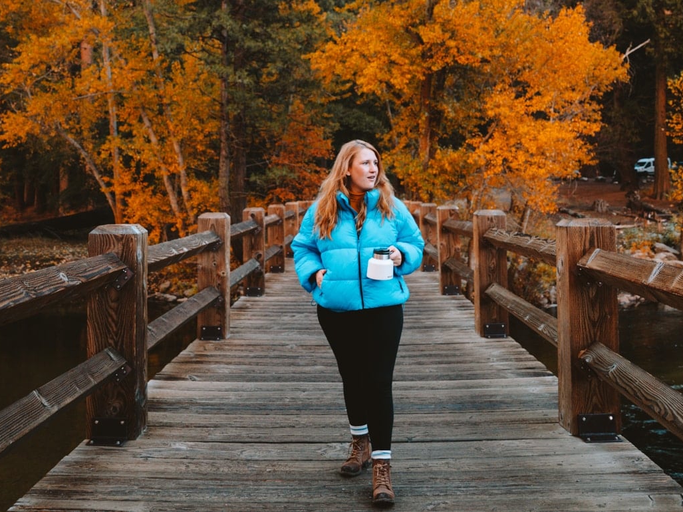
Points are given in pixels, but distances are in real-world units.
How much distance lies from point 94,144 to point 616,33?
2174cm

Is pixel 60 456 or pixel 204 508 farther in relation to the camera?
pixel 60 456

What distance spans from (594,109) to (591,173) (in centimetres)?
1864

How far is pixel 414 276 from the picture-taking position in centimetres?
1087

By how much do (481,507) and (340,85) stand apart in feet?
74.7

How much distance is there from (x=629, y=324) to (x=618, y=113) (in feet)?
57.6

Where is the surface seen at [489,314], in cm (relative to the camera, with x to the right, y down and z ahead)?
(134, 53, 641)

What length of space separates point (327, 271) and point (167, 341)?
50.7 ft

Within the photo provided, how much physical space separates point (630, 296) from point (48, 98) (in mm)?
20317

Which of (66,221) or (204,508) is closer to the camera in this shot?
(204,508)

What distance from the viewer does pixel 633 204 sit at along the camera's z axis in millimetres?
30635

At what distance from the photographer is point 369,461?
135 inches

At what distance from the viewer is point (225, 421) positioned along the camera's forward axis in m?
4.09

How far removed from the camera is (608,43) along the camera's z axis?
30.4 meters

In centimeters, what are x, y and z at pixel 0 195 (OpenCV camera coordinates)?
(-1472, -260, 3034)

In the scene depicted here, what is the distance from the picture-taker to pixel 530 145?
69.0 ft

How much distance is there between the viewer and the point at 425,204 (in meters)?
11.4

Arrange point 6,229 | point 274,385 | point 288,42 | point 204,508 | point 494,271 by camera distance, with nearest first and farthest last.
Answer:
point 204,508 < point 274,385 < point 494,271 < point 288,42 < point 6,229

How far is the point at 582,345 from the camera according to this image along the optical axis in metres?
3.78

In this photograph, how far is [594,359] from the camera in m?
3.65

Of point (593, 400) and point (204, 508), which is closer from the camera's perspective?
point (204, 508)

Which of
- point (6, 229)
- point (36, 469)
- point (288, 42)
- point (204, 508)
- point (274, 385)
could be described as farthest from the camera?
point (6, 229)

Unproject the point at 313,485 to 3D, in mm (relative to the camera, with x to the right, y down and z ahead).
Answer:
(-127, 1038, 3187)
